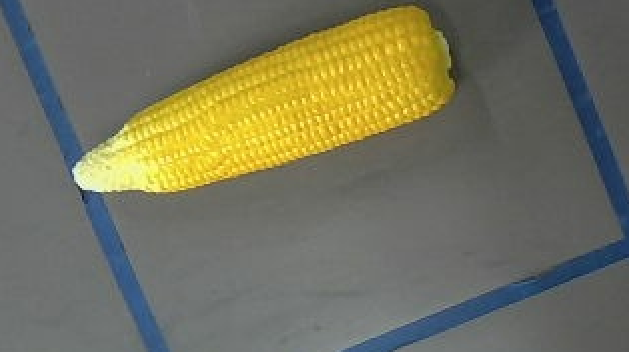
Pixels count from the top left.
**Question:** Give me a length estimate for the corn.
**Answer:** 0.186 m

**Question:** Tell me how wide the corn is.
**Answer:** 0.048 m

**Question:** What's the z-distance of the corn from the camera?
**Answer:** 0.409 m

